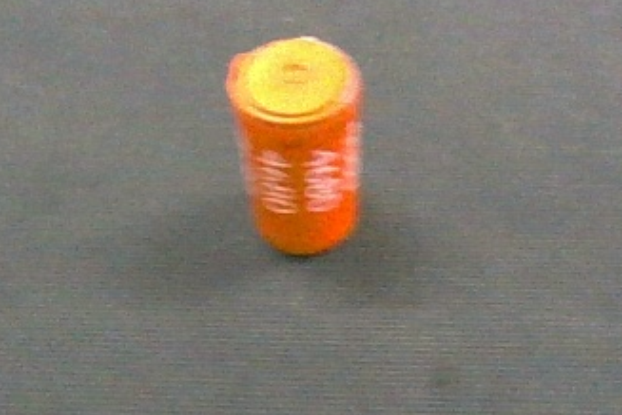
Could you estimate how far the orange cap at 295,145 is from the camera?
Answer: 25.5 cm, roughly.
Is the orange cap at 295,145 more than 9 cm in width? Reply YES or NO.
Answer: NO
